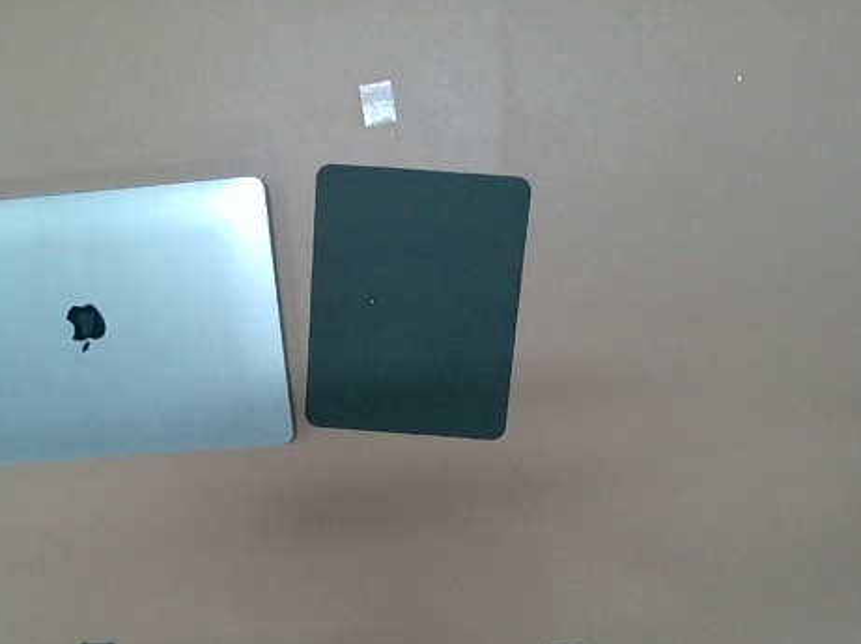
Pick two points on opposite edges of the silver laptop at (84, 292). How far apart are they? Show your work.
True size ≈ 20.6 cm
Endpoints: (76, 195), (99, 453)
Size in the image = √((99 - 76)² + (453 - 195)²) = 259 px
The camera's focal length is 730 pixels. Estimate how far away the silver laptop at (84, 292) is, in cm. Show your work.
Distance = focal length · true size / size in the image = 730 · 20.6 / 259 = 58.1 cm
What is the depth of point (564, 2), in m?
0.52
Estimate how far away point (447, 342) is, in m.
0.57
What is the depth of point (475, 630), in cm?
62.8
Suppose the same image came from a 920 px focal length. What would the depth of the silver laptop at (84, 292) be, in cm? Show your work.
Distance = focal length · true size / size in the image = 920 · 20.6 / 259 = 73.2 cm
